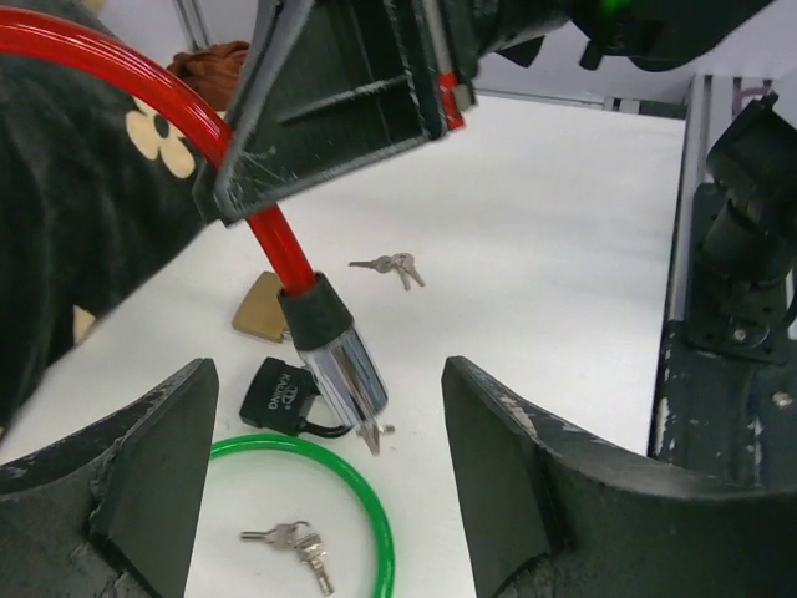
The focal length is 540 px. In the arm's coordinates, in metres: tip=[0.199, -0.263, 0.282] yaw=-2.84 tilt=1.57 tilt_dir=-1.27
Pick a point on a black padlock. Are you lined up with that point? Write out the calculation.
Black padlock: at (279, 396)
Where the gripper would land, going straight down: (398, 584)
Gap right in the image ≈ -0.082 m
Gap up in the image ≈ 0.133 m
Image right, in the arm's axes = (cos(yaw), sin(yaw)) = (cos(-2.84), sin(-2.84)) = (-0.955, -0.297)
Image up, in the arm's axes = (-sin(yaw), cos(yaw)) = (0.297, -0.955)
Move = gap right × image right + gap up × image up = -0.082 × (-0.955, -0.297) + 0.133 × (0.297, -0.955) = (0.118, -0.103) m
Goal = tip + move = (0.199, -0.263) + (0.118, -0.103) = (0.317, -0.366) m
Length of the move = √(0.118² + (-0.103)²) = 0.157 m
Lined up (within 0.02 m)? 0.157 ≥ 0.02, so no
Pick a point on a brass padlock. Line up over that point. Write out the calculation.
Brass padlock: at (260, 309)
Where the gripper would land, going straight down: (398, 584)
Gap right in the image ≈ -0.108 m
Gap up in the image ≈ 0.232 m
Image right, in the arm's axes = (cos(yaw), sin(yaw)) = (cos(-2.84), sin(-2.84)) = (-0.955, -0.297)
Image up, in the arm's axes = (-sin(yaw), cos(yaw)) = (0.297, -0.955)
Move = gap right × image right + gap up × image up = -0.108 × (-0.955, -0.297) + 0.232 × (0.297, -0.955) = (0.172, -0.189) m
Goal = tip + move = (0.199, -0.263) + (0.172, -0.189) = (0.371, -0.452) m
Length of the move = √(0.172² + (-0.189)²) = 0.256 m
Lined up to begin with (within 0.02 m)? 0.256 ≥ 0.02, so no
